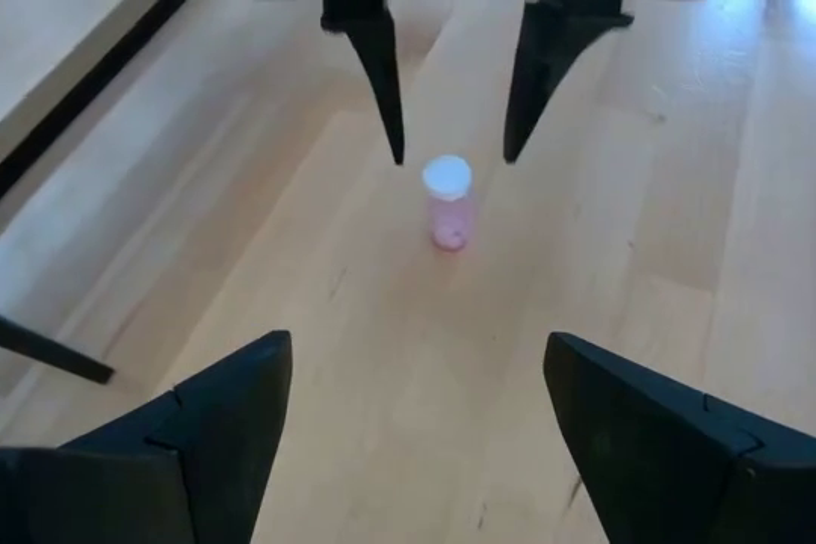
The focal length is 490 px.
[request] What translation of the gripper, in its own frame, lands the fingertips on the small bottle? (in metres)
[reply] 0.030 metres to the right, then 0.017 metres up, then 0.173 metres forward
